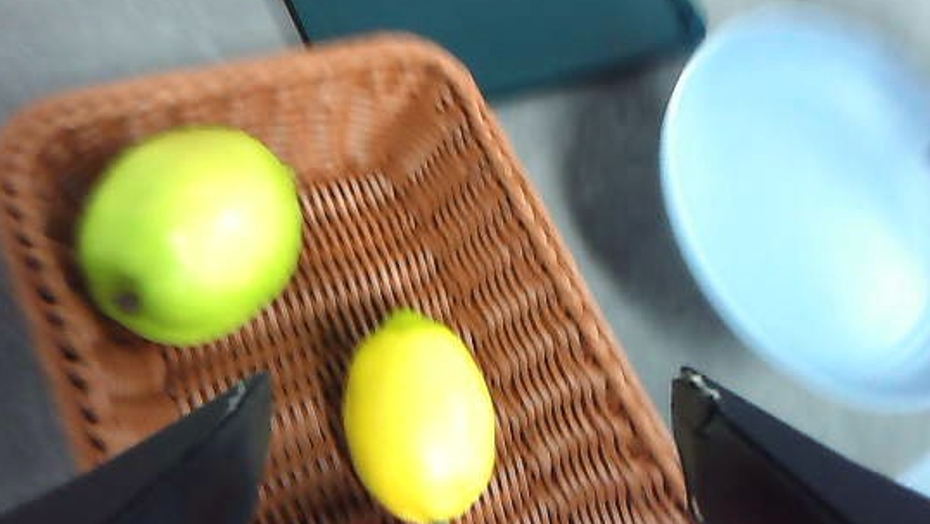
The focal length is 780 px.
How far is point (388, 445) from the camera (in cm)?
27.7
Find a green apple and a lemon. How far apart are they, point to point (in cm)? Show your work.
Green apple: pixel (191, 220), depth: about 26.4 cm
Lemon: pixel (417, 402), depth: about 28.1 cm
Difference in the image plane: about 9.9 cm
Depth difference = 28.1 - 26.4 = 1.7 cm
Straight-line distance = sqrt(difference in the image plane^2 + depth difference^2) = sqrt(9.9^2 + 1.7^2) = 10.0 cm
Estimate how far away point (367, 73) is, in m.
0.347
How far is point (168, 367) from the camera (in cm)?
30.9
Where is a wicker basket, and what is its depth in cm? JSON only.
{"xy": [424, 218], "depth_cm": 37.5}
